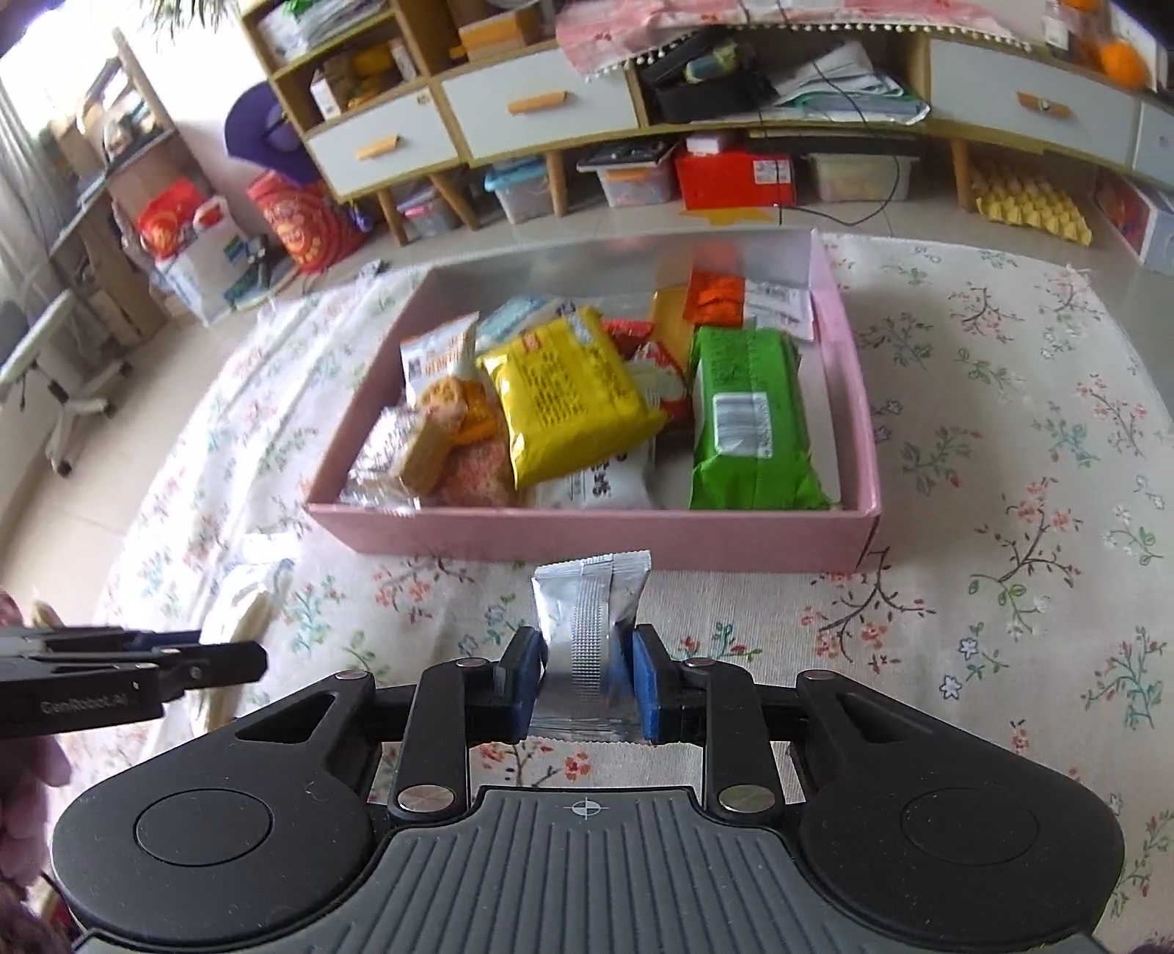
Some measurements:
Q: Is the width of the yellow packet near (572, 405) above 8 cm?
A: no
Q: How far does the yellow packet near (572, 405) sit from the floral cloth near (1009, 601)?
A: about 19.6 cm
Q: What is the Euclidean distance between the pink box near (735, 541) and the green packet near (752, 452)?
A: about 3.3 cm
